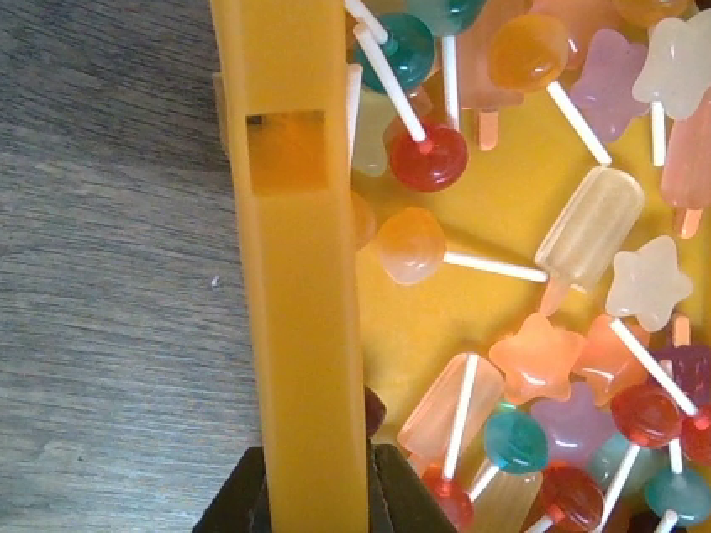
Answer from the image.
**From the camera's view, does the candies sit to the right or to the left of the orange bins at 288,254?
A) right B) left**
A)

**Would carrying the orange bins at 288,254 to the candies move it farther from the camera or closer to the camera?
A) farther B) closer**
A)

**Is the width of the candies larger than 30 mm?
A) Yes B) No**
B)

